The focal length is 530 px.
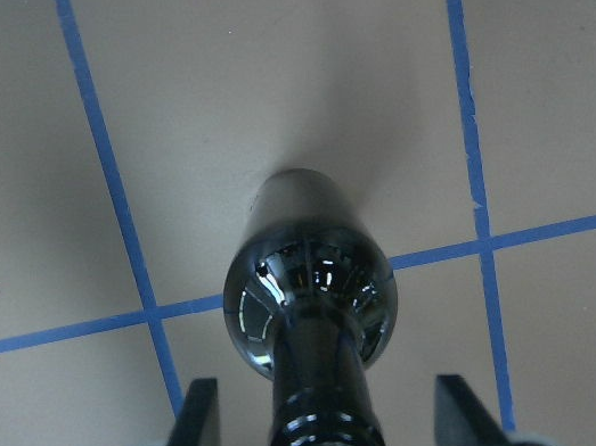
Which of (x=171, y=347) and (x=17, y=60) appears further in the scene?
(x=171, y=347)

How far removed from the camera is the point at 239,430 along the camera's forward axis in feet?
1.333

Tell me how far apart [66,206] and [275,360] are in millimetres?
244

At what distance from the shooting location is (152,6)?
326 millimetres

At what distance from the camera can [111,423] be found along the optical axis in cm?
40.2

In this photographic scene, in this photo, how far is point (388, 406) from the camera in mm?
404

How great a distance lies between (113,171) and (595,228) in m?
0.335

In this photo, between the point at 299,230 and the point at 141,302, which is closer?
the point at 299,230

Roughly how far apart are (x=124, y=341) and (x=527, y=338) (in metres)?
0.294

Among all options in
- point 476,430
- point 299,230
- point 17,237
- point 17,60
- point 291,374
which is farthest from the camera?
point 17,237

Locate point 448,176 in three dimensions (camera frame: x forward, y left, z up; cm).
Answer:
(35.9, -10.2, 3.1)

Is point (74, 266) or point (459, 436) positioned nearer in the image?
point (459, 436)

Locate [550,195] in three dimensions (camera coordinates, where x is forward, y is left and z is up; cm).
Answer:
(36.4, -17.4, 1.9)

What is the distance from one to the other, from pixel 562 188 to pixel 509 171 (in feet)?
0.129

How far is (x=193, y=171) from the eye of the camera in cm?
35.4

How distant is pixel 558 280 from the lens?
0.380 m

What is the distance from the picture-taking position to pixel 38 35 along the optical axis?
1.079 ft

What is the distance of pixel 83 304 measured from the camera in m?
0.377

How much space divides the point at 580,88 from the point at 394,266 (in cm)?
17.1

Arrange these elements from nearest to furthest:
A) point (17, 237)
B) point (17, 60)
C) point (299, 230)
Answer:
point (299, 230), point (17, 60), point (17, 237)

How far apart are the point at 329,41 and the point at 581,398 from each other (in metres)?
0.325

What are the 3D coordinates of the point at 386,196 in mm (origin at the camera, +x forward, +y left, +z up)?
(362, -61, 18)

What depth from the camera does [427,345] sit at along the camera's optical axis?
1.284ft
